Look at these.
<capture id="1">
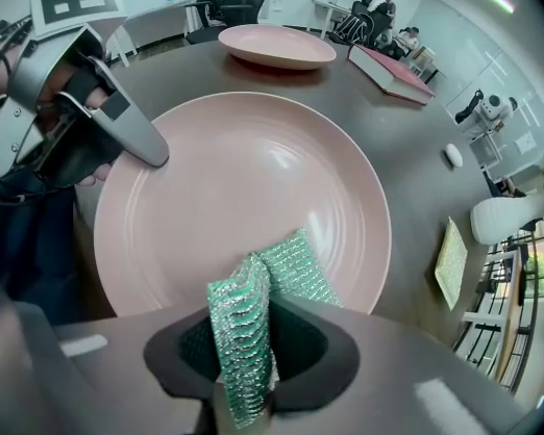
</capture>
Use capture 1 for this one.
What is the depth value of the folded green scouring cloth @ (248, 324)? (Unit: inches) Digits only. 2.9
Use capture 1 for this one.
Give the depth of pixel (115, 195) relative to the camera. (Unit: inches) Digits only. 4.0
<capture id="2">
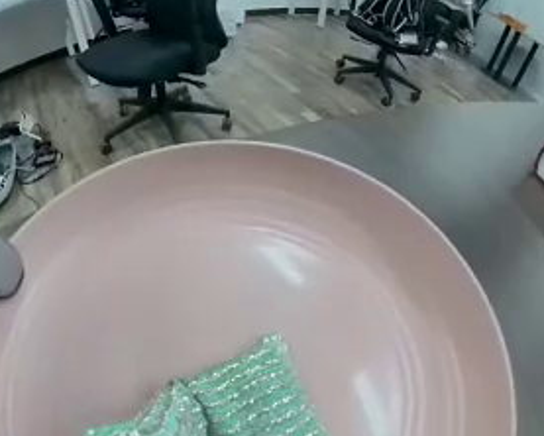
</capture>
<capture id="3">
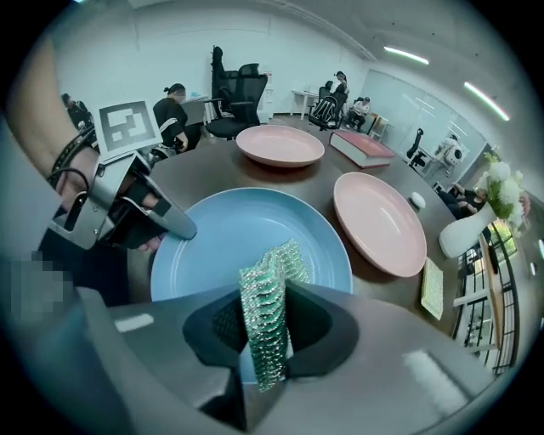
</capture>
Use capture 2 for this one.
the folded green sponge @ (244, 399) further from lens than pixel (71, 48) no
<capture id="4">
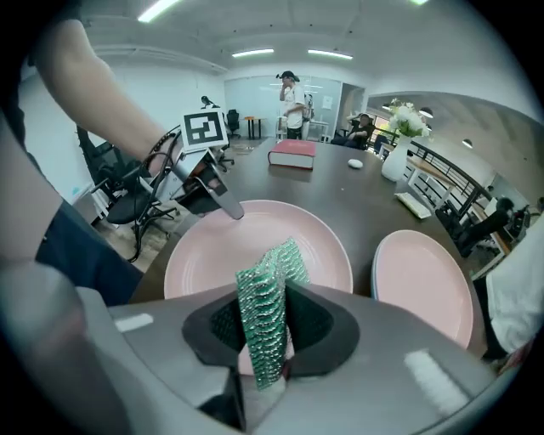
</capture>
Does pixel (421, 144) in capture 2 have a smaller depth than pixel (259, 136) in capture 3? yes
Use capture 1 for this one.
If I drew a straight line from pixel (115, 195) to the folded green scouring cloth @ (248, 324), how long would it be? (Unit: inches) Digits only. 5.9
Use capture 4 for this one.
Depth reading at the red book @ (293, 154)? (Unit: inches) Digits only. 16.6
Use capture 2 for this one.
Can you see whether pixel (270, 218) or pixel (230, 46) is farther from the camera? pixel (230, 46)
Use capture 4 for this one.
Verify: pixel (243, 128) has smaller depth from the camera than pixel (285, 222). no
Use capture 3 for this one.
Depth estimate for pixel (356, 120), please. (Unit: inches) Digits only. 122.0
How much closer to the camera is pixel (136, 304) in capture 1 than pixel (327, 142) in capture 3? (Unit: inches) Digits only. 13.8
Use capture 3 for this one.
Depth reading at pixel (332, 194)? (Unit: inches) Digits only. 10.4
